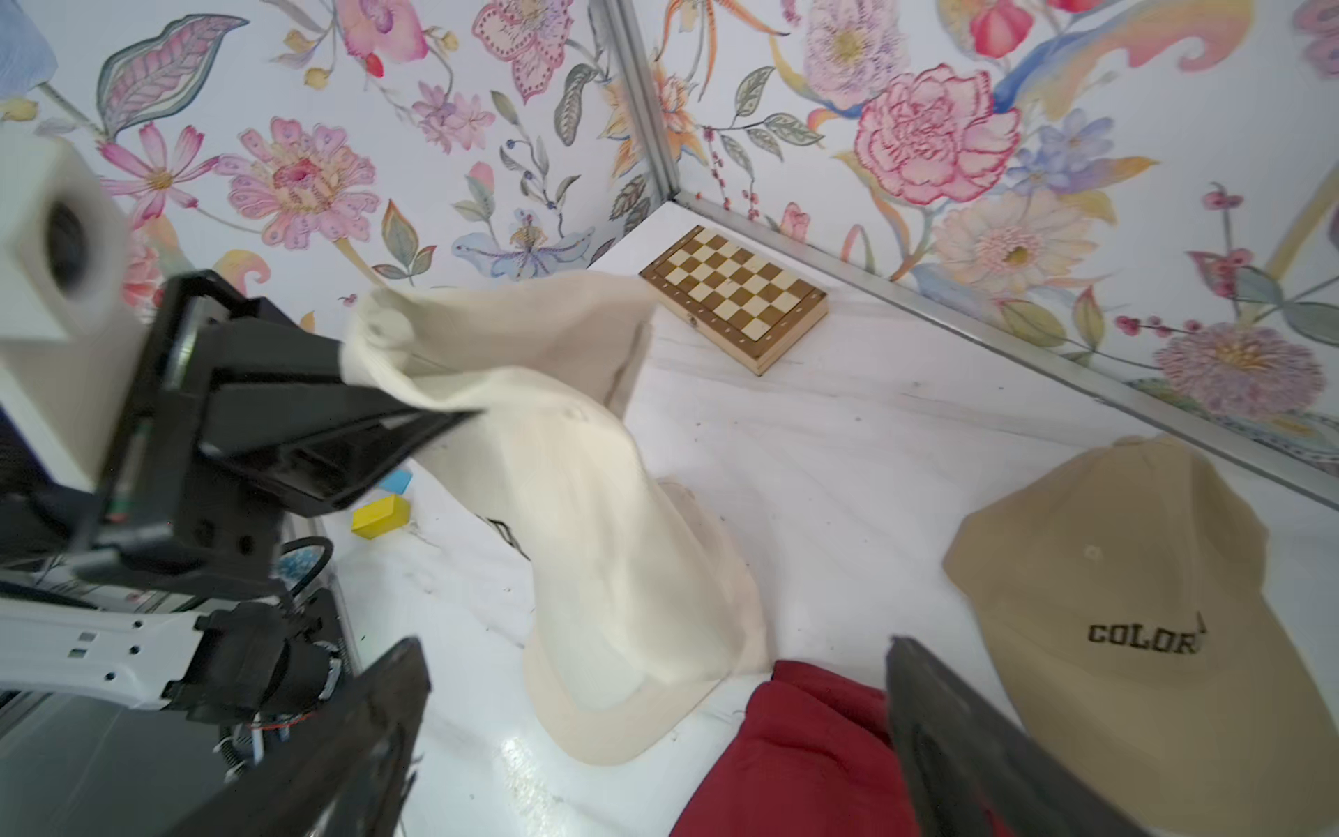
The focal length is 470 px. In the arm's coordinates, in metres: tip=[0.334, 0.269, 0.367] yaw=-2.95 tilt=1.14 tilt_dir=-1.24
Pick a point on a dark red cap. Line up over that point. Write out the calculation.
Dark red cap: at (804, 754)
Where the gripper would land: (769, 752)
Offset right in the image ≈ 0.022 m
Offset up in the image ≈ -0.001 m
Image right, in the arm's axes = (cos(yaw), sin(yaw)) = (cos(-2.95), sin(-2.95)) = (-0.982, -0.190)
Image up, in the arm's axes = (-sin(yaw), cos(yaw)) = (0.190, -0.982)
Move = offset right * image right + offset up * image up = 0.022 * (-0.982, -0.190) + (-0.001) * (0.190, -0.982) = (-0.022, -0.003) m
New position = tip + move = (0.334, 0.269) + (-0.022, -0.003) = (0.312, 0.266) m
Distance to move = sqrt((-0.022)^2 + (-0.003)^2) = 0.022 m
Lined up already (within 0.02 m)? 0.022 >= 0.02, so no
